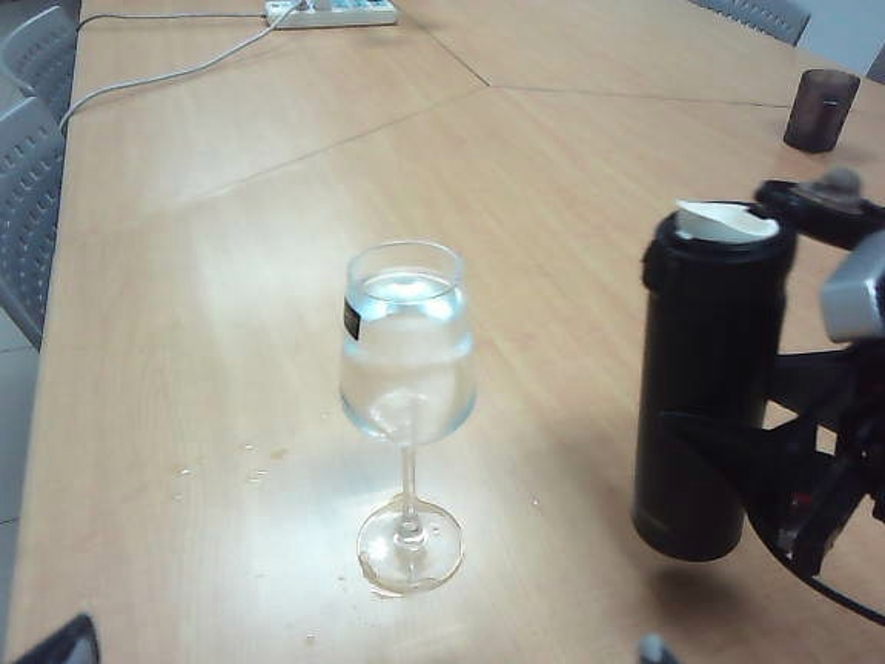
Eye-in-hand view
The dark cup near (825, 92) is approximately 6.9 centimeters in width.
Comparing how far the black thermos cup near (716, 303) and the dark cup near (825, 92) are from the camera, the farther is the dark cup.
